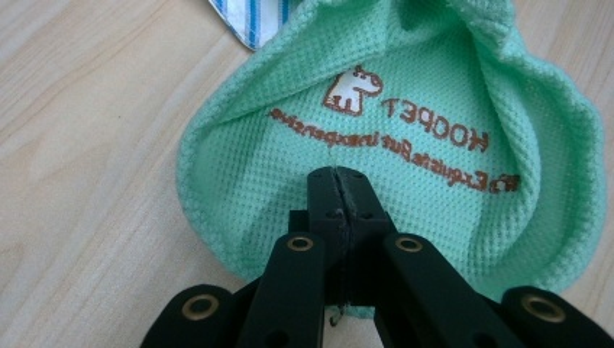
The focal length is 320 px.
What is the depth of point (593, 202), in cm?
9.4
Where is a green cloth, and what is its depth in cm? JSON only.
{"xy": [404, 93], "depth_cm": 10.3}
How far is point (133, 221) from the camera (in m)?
0.108
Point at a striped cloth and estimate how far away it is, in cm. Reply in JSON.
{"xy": [249, 18], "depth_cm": 13.0}
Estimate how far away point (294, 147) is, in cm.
9.8
